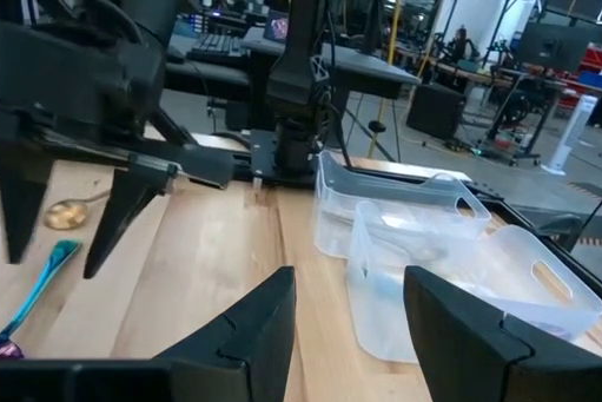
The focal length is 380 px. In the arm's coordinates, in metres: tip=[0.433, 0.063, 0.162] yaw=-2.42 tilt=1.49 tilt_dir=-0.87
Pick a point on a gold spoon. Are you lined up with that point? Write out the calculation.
Gold spoon: at (66, 216)
Spot straight below the gripper: below the image
Error right in the image ≈ -0.243 m
Error up in the image ≈ 0.260 m
Image right, in the arm's axes = (cos(yaw), sin(yaw)) = (cos(-2.42), sin(-2.42)) = (-0.751, -0.661)
Image up, in the arm's axes = (-sin(yaw), cos(yaw)) = (0.661, -0.751)
Move = error right * image right + error up * image up = -0.243 * (-0.751, -0.661) + 0.260 * (0.661, -0.751) = (0.354, -0.035) m
Goal = tip + move = (0.433, 0.063) + (0.354, -0.035) = (0.787, 0.028) m
Distance to move = sqrt(0.354^2 + (-0.035)^2) = 0.356 m
Lined up (within 0.02 m)? 0.356 >= 0.02, so no
